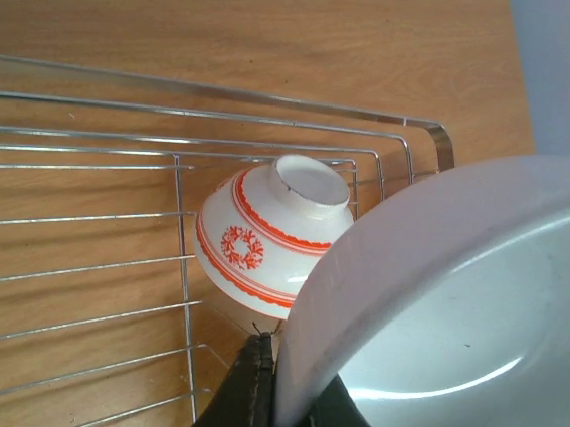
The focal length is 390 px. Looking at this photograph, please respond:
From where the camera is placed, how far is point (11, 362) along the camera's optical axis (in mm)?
225

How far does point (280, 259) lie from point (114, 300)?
12.8 centimetres

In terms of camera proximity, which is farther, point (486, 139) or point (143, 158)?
point (486, 139)

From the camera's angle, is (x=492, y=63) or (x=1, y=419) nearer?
(x=1, y=419)

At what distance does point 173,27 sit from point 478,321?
0.930 ft

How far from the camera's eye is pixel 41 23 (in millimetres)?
243

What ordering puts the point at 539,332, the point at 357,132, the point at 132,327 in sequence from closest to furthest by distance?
the point at 539,332
the point at 132,327
the point at 357,132

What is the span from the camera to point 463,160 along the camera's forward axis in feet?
1.707

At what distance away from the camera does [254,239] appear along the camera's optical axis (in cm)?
20.9

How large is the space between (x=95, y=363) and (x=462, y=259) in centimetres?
25.8

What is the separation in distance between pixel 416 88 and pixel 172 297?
0.367 metres

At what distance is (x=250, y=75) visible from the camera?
0.332 m

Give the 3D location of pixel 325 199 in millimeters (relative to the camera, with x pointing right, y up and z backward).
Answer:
(22, 8, -218)

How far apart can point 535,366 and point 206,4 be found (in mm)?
317

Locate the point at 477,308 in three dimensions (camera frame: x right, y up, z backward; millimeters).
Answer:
(57, -29, -118)

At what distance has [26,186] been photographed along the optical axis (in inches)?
9.22

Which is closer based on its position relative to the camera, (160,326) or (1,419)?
(1,419)

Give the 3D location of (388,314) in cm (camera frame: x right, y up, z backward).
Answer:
(1.7, -1.6, -6.4)

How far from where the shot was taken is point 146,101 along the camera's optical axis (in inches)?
11.02

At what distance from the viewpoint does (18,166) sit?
0.232 meters

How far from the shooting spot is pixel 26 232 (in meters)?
0.233

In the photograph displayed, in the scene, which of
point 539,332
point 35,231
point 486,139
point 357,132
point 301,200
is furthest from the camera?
point 486,139

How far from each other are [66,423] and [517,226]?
27.9 centimetres
